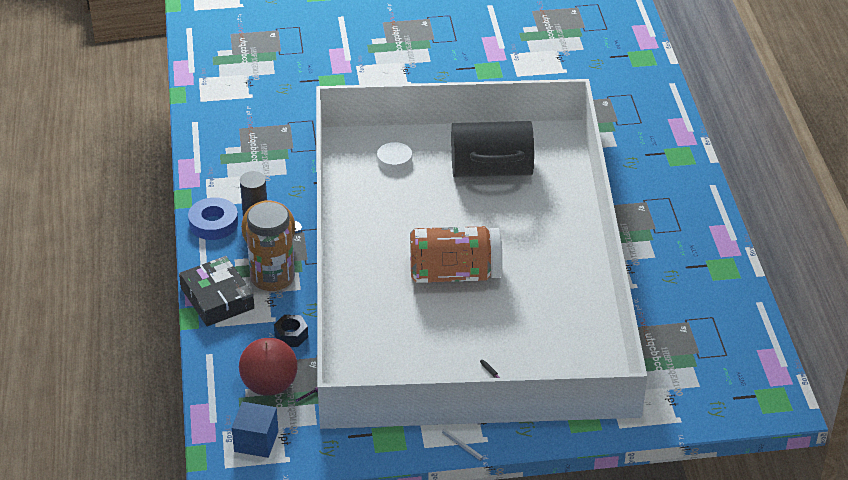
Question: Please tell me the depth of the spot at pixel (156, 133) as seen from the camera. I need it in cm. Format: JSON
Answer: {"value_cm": 358}

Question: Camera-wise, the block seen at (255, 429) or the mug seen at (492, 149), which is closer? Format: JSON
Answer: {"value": "block"}

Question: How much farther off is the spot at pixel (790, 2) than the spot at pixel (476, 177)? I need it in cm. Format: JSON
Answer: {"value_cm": 143}

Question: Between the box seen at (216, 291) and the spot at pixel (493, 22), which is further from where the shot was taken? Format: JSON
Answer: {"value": "spot at pixel (493, 22)"}

